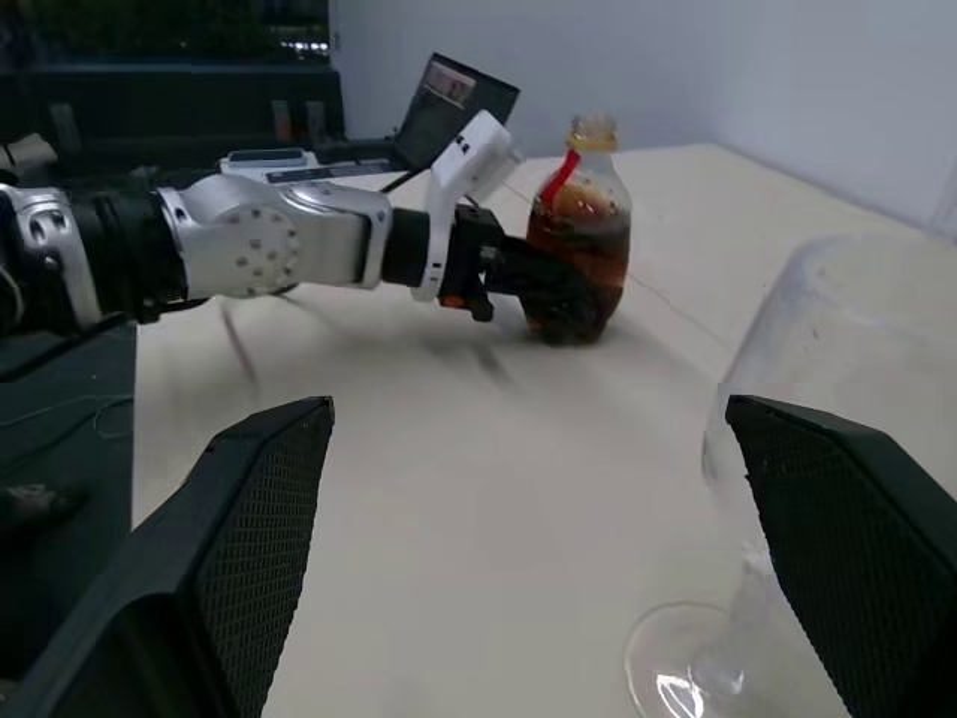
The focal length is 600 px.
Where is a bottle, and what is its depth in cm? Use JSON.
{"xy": [579, 220], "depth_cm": 37.7}
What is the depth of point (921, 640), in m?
0.060
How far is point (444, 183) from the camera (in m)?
0.353
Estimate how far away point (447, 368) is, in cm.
39.0
